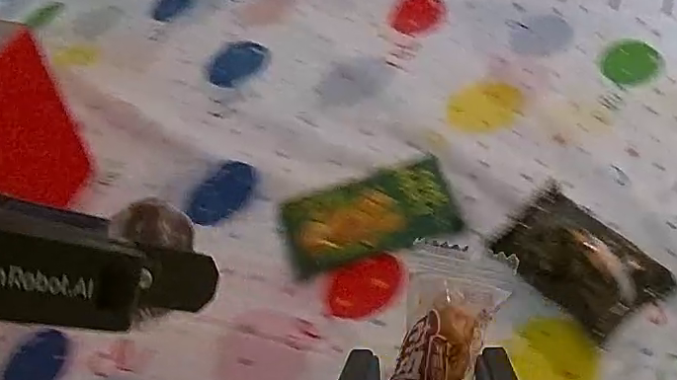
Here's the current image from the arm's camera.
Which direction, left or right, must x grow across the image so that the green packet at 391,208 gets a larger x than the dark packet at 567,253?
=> left
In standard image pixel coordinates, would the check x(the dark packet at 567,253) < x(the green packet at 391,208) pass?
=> no
